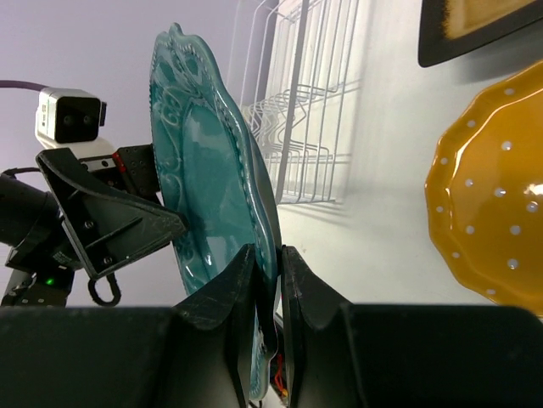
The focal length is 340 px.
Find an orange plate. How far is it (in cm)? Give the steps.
Position in the image: (485, 178)
Edges: (484, 90), (484, 295)
Size in the image = 295 - 90 = 205 px
Physical size ~ 17.7 cm
Distance = focal length * physical size / size in the image = 340 * 17.7 / 205 = 29.4 cm
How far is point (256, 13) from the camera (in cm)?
80.9
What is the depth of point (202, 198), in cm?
21.1
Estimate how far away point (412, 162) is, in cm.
38.4
